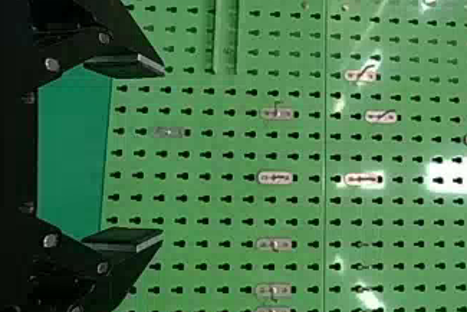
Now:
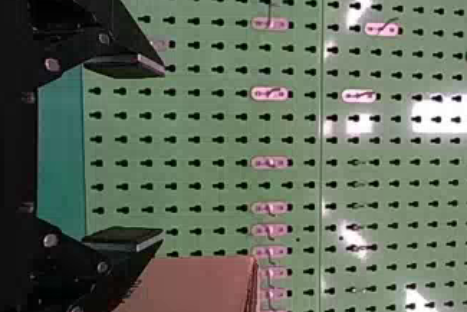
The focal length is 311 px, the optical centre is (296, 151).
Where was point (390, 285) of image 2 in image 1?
out of view
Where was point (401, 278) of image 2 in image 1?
out of view
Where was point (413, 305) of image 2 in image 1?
out of view
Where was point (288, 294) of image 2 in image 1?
out of view
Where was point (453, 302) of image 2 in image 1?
out of view
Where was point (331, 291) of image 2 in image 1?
out of view
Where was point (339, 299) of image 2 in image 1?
out of view
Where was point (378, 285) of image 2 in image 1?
out of view
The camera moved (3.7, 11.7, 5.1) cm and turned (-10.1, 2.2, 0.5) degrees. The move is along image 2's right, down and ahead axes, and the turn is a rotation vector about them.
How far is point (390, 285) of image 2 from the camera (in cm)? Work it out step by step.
In image 1: out of view, so can't triangulate
Depth by eye ≈ 79.6 cm
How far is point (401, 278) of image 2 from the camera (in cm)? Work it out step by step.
In image 1: out of view, so can't triangulate
Depth by eye ≈ 79.8 cm
